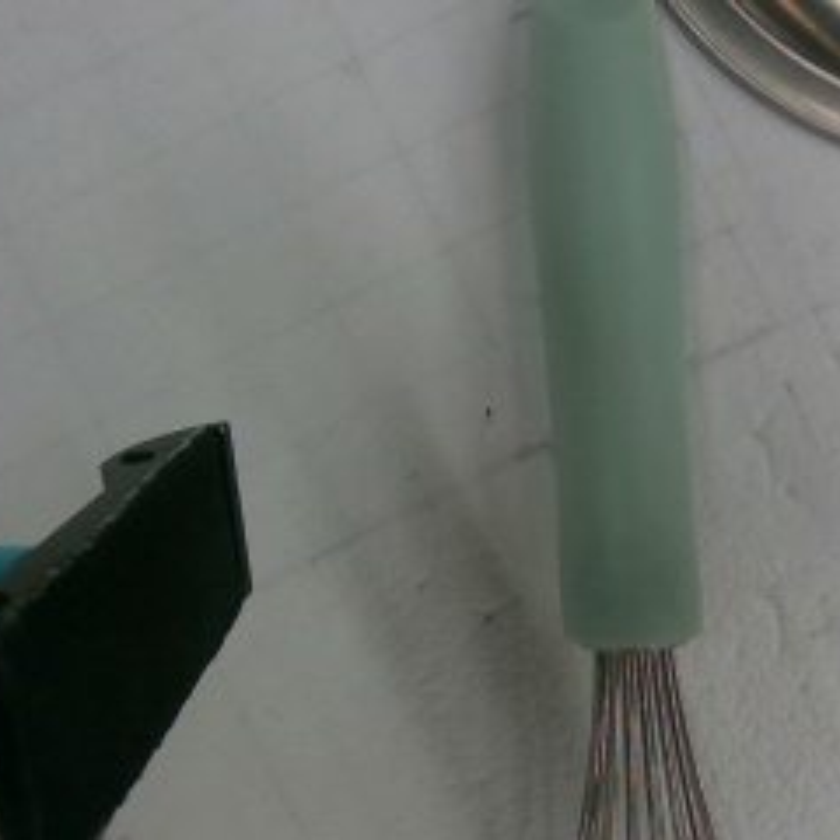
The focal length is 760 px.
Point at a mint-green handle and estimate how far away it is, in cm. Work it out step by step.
Position in the image: (607, 187)
Edges: (549, 326), (682, 320)
Size in the image = sqrt((682 - 549)^2 + (326 - 320)^2) = 133 px
Actual size: about 2.1 cm
Depth = focal length * actual size / size in the image = 760 * 2.1 / 133 = 12.0 cm
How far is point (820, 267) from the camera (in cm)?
14.0
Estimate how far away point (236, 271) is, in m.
0.138
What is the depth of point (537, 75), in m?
0.126
